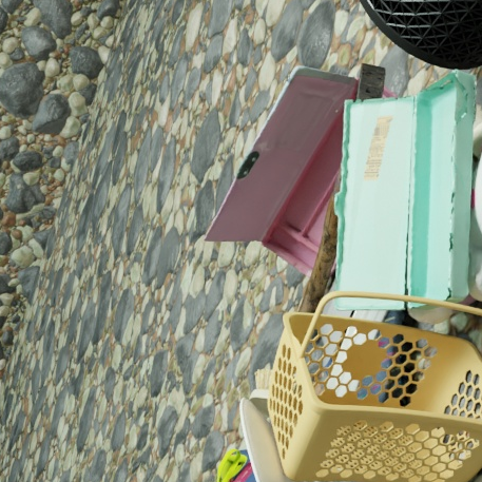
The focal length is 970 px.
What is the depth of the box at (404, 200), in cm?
80.2
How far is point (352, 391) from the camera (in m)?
1.005
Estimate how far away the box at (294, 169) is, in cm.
104.4
